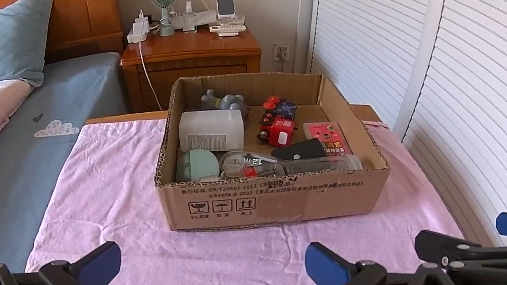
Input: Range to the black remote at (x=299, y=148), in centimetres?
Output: 37.1 cm
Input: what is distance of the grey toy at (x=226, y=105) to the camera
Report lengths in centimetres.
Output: 42.0 cm
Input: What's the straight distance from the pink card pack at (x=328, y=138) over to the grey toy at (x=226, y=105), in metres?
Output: 0.155 m
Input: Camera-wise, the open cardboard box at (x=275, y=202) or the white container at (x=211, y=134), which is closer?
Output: the open cardboard box
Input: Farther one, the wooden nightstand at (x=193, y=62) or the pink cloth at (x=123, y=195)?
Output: the wooden nightstand
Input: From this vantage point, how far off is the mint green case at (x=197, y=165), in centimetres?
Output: 34.8 cm
